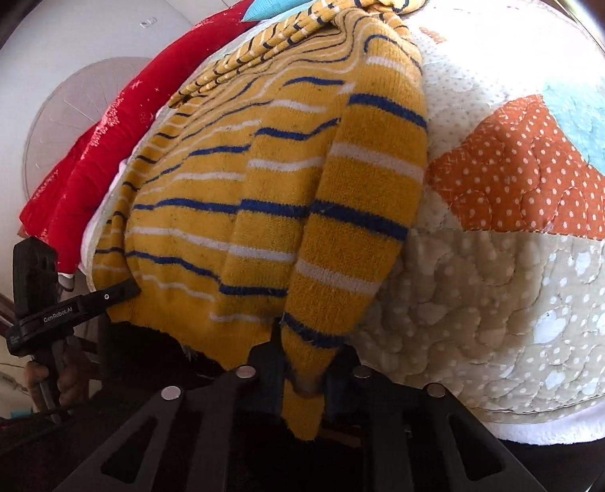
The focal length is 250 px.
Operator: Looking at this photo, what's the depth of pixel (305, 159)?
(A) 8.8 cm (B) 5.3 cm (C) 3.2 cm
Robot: (A) 8.8 cm
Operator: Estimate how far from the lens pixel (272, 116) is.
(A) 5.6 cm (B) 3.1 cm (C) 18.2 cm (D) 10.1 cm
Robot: (D) 10.1 cm
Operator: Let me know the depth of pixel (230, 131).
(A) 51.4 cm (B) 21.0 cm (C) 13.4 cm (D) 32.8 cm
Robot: (C) 13.4 cm
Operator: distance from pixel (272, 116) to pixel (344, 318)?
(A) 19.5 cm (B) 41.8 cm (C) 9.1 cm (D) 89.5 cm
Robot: (C) 9.1 cm
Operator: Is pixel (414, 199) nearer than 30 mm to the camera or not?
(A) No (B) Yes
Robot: (A) No
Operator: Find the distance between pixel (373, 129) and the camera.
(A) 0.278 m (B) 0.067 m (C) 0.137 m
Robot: (B) 0.067 m
